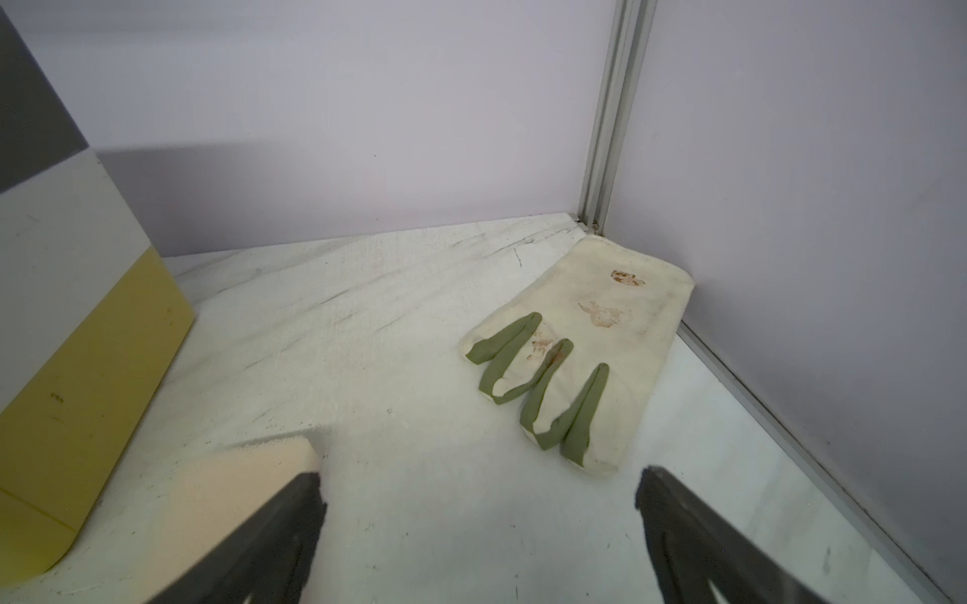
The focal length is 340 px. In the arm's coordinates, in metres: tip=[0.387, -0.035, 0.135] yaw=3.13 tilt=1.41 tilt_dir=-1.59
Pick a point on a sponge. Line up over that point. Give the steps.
Sponge: pixel (226, 485)
Where the gripper would land: below the picture
Offset right in the picture ~ -0.152 m
Offset up in the picture ~ 0.054 m
Picture right, in the arm's axes = (cos(yaw), sin(yaw)) = (cos(3.13), sin(3.13)) = (-1.000, 0.012)
Picture up, in the arm's axes = (-sin(yaw), cos(yaw)) = (-0.012, -1.000)
Move = offset right * picture right + offset up * picture up = -0.152 * (-1.000, 0.012) + 0.054 * (-0.012, -1.000) = (0.151, -0.056) m
Target = tip + move = (0.387, -0.035) + (0.151, -0.056) = (0.538, -0.091) m
Length of the move = sqrt(0.151**2 + (-0.056)**2) = 0.161 m
Lined up to begin with (within 0.02 m)? 0.161 >= 0.02, so no
